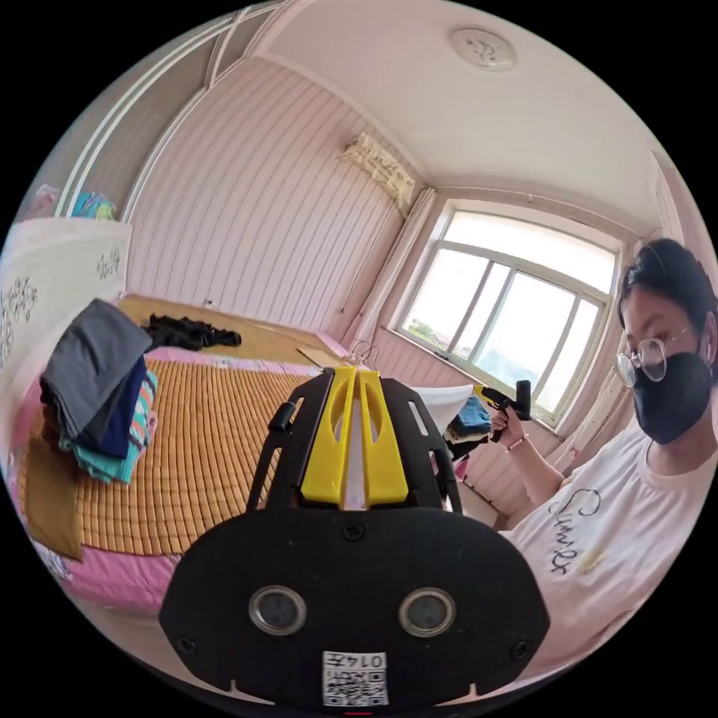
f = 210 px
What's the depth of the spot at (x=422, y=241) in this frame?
Roughly 243.3 cm.

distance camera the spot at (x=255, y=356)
Maybe 126.7 cm.

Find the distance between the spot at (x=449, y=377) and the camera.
It's roughly 209.7 cm from the lens.

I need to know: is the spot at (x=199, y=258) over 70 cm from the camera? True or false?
true

